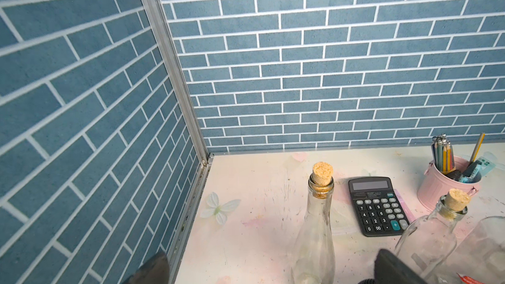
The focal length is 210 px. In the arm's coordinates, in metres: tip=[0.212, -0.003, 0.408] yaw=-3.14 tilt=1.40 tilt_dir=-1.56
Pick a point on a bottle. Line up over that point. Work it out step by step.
Bottle: pixel (426, 244)
Spot straight below the gripper: below the picture
Gap right in the picture ≈ 0.216 m
Gap up in the picture ≈ 0.108 m
Picture right, in the arm's axes = (cos(yaw), sin(yaw)) = (cos(-3.14), sin(-3.14)) = (-1.000, -0.002)
Picture up, in the arm's axes = (-sin(yaw), cos(yaw)) = (0.002, -1.000)
Move = gap right × picture right + gap up × picture up = 0.216 × (-1.000, -0.002) + 0.108 × (0.002, -1.000) = (-0.216, -0.108) m
New position = tip + move = (0.212, -0.003) + (-0.216, -0.108) = (-0.004, -0.111) m
Length of the move = √((-0.216)² + (-0.108)²) = 0.241 m
Lined up to begin with (within 0.02 m)? 0.241 ≥ 0.02, so no
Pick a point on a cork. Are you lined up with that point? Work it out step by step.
Cork: pixel (322, 173)
Spot straight below the gripper: below the picture
Gap right in the picture ≈ 0.051 m
Gap up in the picture ≈ 0.109 m
Picture right, in the arm's axes = (cos(yaw), sin(yaw)) = (cos(-3.14), sin(-3.14)) = (-1.000, -0.002)
Picture up, in the arm's axes = (-sin(yaw), cos(yaw)) = (0.002, -1.000)
Move = gap right × picture right + gap up × picture up = 0.051 × (-1.000, -0.002) + 0.109 × (0.002, -1.000) = (-0.051, -0.109) m
New position = tip + move = (0.212, -0.003) + (-0.051, -0.109) = (0.161, -0.112) m
Length of the move = √((-0.051)² + (-0.109)²) = 0.120 m
Lined up (within 0.02 m)? 0.120 ≥ 0.02, so no
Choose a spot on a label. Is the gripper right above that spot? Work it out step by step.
Label: pixel (465, 278)
Spot straight below the gripper: below the picture
Gap right in the picture ≈ 0.310 m
Gap up in the picture ≈ 0.098 m
Picture right, in the arm's axes = (cos(yaw), sin(yaw)) = (cos(-3.14), sin(-3.14)) = (-1.000, -0.002)
Picture up, in the arm's axes = (-sin(yaw), cos(yaw)) = (0.002, -1.000)
Move = gap right × picture right + gap up × picture up = 0.310 × (-1.000, -0.002) + 0.098 × (0.002, -1.000) = (-0.310, -0.099) m
New position = tip + move = (0.212, -0.003) + (-0.310, -0.099) = (-0.098, -0.102) m
Length of the move = √((-0.310)² + (-0.099)²) = 0.325 m
Lined up (within 0.02 m)? 0.325 ≥ 0.02, so no
